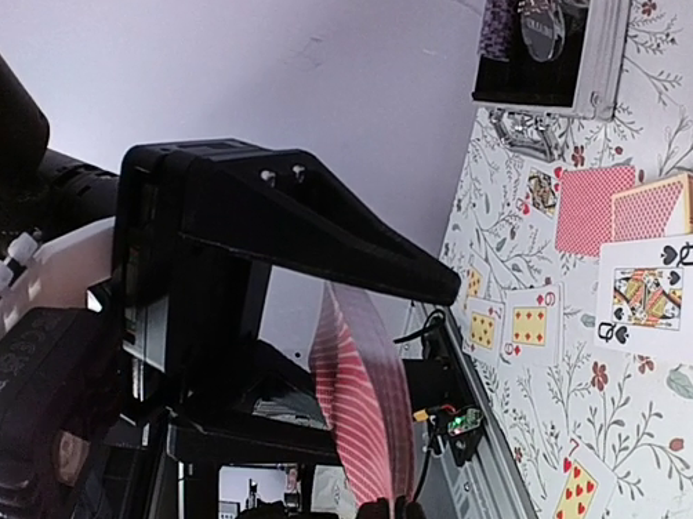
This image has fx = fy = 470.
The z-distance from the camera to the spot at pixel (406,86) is 57.8cm.
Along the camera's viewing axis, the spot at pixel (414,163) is 63.3cm out.
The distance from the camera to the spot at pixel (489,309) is 45.5cm.
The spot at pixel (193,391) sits 16.1cm from the camera.
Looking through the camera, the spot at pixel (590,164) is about 30.5cm away.
